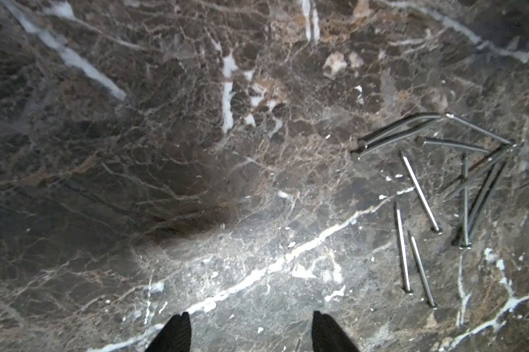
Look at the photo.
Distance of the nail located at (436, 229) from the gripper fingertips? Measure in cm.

about 17.5 cm

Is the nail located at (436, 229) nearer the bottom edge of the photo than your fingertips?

no

